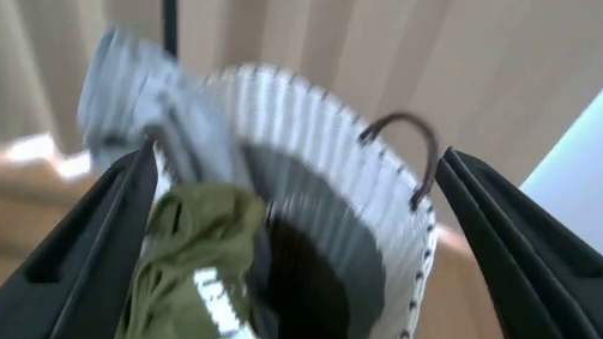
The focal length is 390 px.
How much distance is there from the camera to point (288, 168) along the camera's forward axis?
0.77 metres

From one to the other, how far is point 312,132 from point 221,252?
0.39m

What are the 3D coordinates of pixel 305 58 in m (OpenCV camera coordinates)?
(0.007, -0.225, 0.786)

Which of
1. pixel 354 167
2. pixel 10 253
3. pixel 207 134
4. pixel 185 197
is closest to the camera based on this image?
pixel 185 197

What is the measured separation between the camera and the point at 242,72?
0.68m

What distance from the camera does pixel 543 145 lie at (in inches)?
36.19

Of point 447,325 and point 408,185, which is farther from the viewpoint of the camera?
point 447,325

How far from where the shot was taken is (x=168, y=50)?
54.1cm

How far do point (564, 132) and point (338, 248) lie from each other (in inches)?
22.66

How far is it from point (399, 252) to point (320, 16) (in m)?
0.46

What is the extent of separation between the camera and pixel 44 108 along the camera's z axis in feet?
2.92

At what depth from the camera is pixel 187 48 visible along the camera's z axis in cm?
80.9

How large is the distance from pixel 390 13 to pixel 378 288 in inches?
19.36

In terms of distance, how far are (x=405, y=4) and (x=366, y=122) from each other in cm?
26.0

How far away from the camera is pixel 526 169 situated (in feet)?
3.17

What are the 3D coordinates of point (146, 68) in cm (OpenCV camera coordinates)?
(-16.5, -10.8, 40.5)

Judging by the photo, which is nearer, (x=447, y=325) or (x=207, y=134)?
(x=207, y=134)

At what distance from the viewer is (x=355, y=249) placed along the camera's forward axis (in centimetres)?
68.7

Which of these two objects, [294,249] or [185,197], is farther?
[294,249]

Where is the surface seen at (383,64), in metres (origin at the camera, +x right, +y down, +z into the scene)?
(0.164, -0.213, 0.799)

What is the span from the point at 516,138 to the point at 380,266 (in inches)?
20.90

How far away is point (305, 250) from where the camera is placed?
31.81 inches

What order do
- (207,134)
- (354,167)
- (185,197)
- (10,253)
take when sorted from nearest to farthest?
(185,197) → (207,134) → (354,167) → (10,253)
